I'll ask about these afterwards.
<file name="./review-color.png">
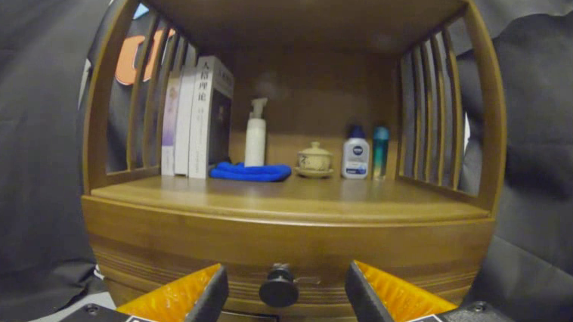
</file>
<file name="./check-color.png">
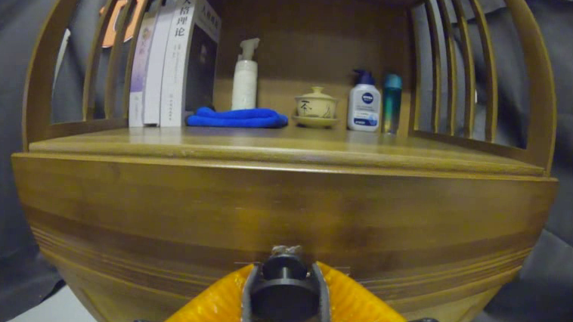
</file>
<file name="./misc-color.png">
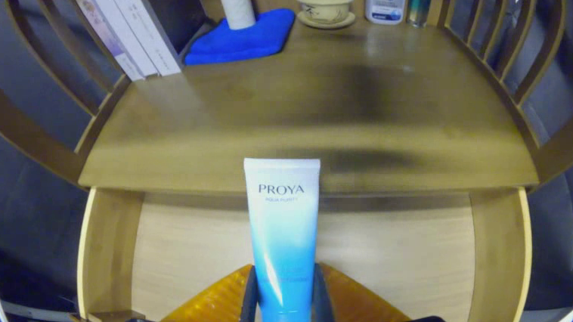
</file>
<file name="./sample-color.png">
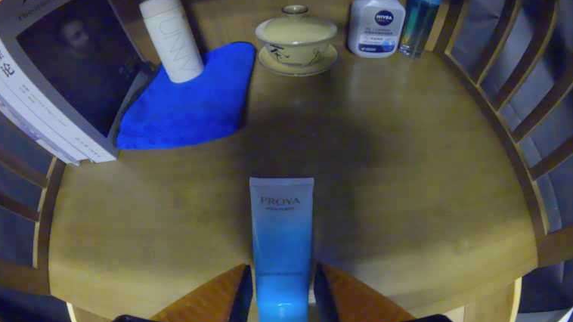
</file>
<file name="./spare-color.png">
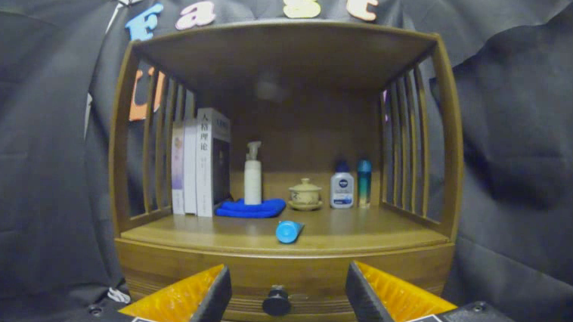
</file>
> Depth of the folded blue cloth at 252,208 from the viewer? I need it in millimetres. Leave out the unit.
508
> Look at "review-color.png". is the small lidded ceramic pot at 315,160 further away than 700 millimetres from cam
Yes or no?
No
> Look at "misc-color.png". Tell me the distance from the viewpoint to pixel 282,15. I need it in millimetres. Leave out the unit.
328
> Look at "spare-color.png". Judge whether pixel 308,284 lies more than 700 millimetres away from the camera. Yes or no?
No
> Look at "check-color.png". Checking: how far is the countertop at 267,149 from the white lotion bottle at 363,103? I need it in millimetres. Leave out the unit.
350
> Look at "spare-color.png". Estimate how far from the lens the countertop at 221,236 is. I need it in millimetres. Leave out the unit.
364
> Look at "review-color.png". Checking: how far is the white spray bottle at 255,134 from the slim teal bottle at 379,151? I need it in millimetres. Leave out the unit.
294
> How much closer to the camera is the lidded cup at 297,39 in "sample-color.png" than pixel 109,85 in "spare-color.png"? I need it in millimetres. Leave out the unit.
727
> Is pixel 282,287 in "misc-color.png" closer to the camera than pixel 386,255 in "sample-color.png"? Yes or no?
Yes
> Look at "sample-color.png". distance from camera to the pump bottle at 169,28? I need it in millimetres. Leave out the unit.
189
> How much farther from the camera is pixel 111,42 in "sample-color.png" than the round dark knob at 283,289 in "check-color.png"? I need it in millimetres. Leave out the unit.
82
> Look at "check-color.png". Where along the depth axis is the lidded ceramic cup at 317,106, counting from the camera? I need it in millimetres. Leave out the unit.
397
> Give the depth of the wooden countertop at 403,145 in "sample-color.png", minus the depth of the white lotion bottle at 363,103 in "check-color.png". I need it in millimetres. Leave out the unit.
-239
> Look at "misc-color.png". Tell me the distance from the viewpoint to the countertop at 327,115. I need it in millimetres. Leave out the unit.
218
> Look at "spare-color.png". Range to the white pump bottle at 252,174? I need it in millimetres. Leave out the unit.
609
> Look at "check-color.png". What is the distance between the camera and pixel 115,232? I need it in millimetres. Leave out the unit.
142
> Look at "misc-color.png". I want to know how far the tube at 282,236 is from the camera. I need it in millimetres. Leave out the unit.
115
